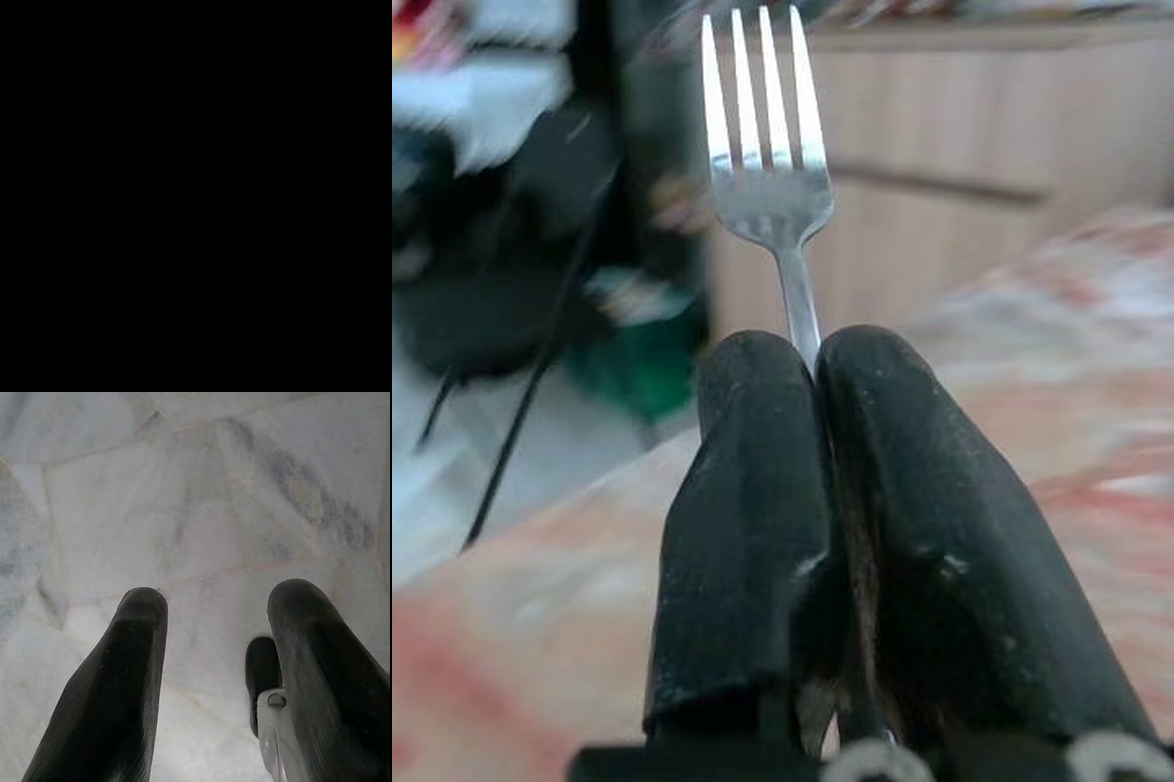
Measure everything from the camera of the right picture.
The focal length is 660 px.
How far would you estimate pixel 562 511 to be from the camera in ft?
0.88

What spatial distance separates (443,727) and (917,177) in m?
0.82

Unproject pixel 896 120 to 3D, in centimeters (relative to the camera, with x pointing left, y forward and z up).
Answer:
(-14.4, 85.2, 34.9)

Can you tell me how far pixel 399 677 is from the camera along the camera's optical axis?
0.20 metres

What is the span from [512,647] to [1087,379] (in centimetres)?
31.3

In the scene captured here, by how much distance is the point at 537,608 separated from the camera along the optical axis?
0.22 metres

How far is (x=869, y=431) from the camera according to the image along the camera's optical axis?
0.235 feet

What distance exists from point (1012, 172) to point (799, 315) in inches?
30.59

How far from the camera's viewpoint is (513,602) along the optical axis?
0.728 ft

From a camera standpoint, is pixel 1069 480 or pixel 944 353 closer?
pixel 1069 480

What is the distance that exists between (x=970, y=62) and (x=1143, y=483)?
0.66 m

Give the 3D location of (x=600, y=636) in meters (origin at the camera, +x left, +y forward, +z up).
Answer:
(0.059, 0.210, -0.080)

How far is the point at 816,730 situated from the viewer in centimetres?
7.0

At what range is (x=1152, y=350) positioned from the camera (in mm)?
401

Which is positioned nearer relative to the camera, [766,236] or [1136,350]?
[766,236]

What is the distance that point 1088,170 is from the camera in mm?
826

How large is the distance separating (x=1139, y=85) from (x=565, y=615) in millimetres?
925

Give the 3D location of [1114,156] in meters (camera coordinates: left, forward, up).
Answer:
(-0.421, 0.863, 0.298)

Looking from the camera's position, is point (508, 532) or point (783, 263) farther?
point (508, 532)

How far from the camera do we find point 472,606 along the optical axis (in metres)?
0.22

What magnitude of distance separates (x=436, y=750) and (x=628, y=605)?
0.07 m

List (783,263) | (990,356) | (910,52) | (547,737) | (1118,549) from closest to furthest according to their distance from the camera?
1. (783,263)
2. (547,737)
3. (1118,549)
4. (990,356)
5. (910,52)

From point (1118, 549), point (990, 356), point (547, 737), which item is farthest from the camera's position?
point (990, 356)
